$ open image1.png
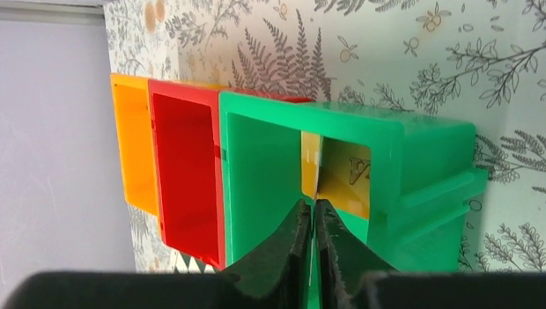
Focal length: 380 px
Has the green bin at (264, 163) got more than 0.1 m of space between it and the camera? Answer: Yep
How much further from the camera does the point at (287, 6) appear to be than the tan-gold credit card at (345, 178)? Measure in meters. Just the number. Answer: 0.069
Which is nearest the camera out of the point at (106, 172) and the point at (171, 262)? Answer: point at (171, 262)
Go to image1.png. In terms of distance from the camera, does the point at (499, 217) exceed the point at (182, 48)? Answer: Nope
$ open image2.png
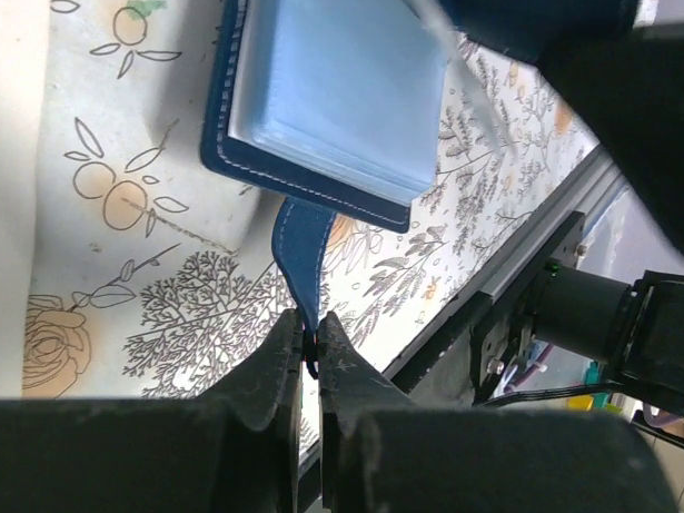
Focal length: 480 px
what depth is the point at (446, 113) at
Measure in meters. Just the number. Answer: 0.227
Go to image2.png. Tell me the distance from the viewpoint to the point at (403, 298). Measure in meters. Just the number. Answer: 0.244
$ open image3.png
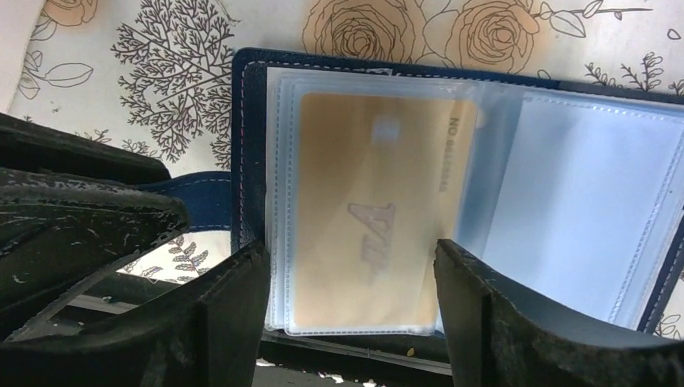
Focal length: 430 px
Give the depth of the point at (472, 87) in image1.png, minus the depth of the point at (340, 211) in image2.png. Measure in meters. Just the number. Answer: 0.023
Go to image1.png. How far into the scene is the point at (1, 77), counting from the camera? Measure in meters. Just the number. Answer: 0.713
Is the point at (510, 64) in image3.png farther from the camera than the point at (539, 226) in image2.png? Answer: Nope
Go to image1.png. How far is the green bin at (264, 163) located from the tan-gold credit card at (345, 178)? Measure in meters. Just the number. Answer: 0.049
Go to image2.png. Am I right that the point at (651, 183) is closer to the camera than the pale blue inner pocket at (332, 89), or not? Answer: Nope
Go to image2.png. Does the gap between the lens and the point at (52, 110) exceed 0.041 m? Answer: Yep
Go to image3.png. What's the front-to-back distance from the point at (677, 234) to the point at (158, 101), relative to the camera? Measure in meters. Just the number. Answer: 0.023
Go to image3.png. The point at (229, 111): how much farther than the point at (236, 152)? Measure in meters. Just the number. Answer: 0.023
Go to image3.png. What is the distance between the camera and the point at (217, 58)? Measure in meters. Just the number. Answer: 0.151
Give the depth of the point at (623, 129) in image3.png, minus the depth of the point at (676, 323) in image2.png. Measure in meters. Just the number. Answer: -0.183
